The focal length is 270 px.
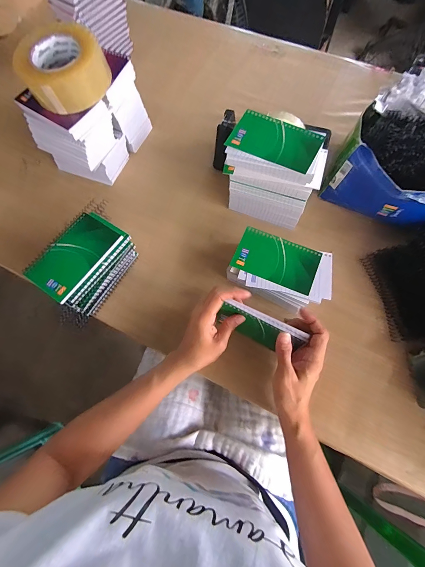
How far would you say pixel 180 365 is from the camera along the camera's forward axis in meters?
0.373

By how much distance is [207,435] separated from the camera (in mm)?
528

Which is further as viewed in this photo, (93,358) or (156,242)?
(93,358)

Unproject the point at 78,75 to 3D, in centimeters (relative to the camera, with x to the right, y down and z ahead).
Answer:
(-20.8, -32.1, 42.2)

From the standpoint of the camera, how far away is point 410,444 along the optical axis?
381mm

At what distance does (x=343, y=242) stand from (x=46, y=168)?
0.623m

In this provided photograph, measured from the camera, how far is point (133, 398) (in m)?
0.372

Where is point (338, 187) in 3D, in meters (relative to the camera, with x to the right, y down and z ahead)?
(0.226, -0.172, 0.490)

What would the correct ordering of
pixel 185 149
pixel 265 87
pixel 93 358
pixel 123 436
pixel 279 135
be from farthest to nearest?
pixel 93 358, pixel 265 87, pixel 185 149, pixel 279 135, pixel 123 436

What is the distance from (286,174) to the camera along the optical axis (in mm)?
402

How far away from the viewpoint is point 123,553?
7.75 inches

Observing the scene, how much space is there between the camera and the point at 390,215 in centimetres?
46.1

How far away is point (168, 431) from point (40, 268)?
0.376 m

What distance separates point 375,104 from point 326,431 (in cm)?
51.8

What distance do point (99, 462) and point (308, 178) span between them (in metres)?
0.482

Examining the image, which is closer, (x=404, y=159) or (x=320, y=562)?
(x=320, y=562)

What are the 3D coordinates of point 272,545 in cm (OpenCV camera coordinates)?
(5.0, 21.9, 22.8)

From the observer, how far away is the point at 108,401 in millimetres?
375

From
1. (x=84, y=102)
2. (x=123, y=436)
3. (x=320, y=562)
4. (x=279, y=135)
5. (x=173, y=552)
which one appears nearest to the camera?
(x=173, y=552)

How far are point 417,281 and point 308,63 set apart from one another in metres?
0.640

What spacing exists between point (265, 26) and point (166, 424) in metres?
2.558

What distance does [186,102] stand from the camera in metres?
0.665

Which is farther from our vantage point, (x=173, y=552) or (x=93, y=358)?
(x=93, y=358)
